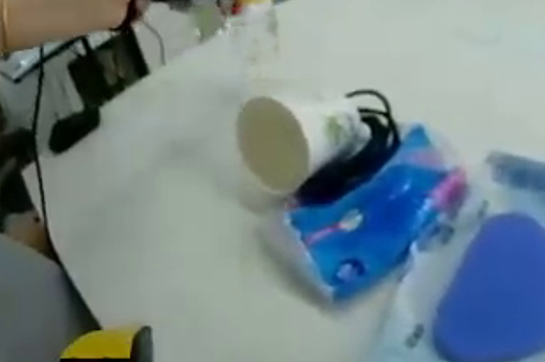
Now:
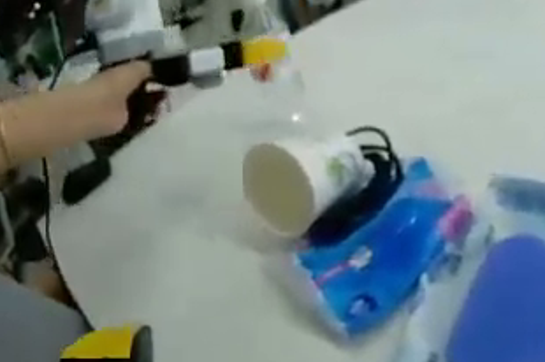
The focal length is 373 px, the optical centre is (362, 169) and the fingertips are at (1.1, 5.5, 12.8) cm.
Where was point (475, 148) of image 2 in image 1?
[473, 122]
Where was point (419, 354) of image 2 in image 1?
[405, 324]
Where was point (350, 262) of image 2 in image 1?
[340, 225]
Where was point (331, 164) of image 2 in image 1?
[328, 123]
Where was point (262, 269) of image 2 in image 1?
[251, 227]
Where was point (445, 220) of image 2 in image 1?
[439, 190]
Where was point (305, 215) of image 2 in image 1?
[297, 173]
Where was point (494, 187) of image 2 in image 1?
[492, 162]
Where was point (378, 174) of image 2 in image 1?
[375, 139]
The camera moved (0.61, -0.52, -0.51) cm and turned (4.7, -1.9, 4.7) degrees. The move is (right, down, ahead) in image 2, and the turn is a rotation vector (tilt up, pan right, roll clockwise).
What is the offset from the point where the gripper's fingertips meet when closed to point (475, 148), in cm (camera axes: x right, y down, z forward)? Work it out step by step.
Same point in image 1: (473, 122)
Lens distortion: small
Without the rotation = (473, 122) rotated by (-4.7, 1.9, -4.7) degrees = (483, 143)
Disparity in x = 483 - 475 = 8 px, too small to triangulate
Depth by eye ≈ 35.1 cm
Right of the camera ≈ 11.0 cm
Down from the camera ≈ -2.0 cm
Offset = (right, down, depth) - fingertips = (11.0, -2.0, 35.1) - (1.1, 5.5, 12.8) = (9.9, -7.5, 22.3) cm
Would the fingertips close on that exact spot? no
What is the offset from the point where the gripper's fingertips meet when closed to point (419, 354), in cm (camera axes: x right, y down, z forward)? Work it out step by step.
Same point in image 1: (405, 324)
Lens distortion: too large to triangulate
Depth by eye ≈ 19.3 cm
Right of the camera ≈ 3.2 cm
Down from the camera ≈ 10.6 cm
Offset = (right, down, depth) - fingertips = (3.2, 10.6, 19.3) - (1.1, 5.5, 12.8) = (2.1, 5.1, 6.5) cm
Would the fingertips close on that exact spot? no
